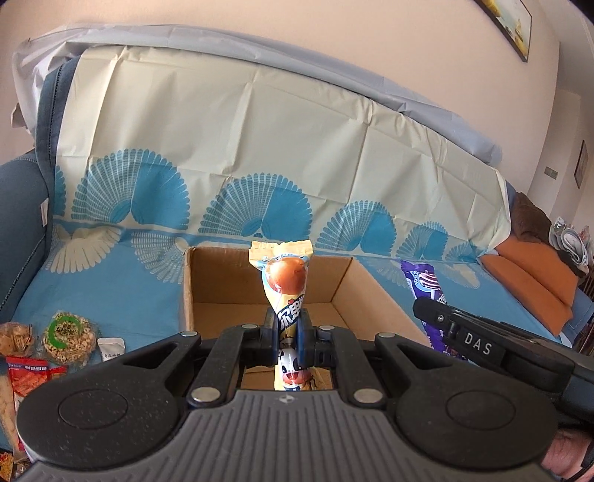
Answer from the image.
How far apart, point to point, are the surface at column 278, row 247 and the surface at column 353, row 48? I need it in cm. Answer: 81.3
How far apart, point to point, are the surface at column 345, row 365 and the surface at column 432, row 359? I need it in cm. Answer: 3.0
How far apart, point to point, are the surface at column 291, row 190 and the surface at column 322, row 276? I need it in cm. Answer: 25.6
Quick one: the surface at column 278, row 247 nearer the lens than the surface at column 178, row 99? (yes/no) Answer: Yes.
Which is closer to the camera if you compare the surface at column 432, row 359 and the surface at column 353, row 48? Answer: surface at column 432, row 359
Camera-to-surface at column 291, row 190 range? I need it in cm. Answer: 63.8
Has the surface at column 322, row 276 got more than 20 cm of space between it and the camera? (yes/no) Answer: Yes.
In this picture, how far from the camera is the surface at column 345, row 365? I need it in cm. Answer: 7.5
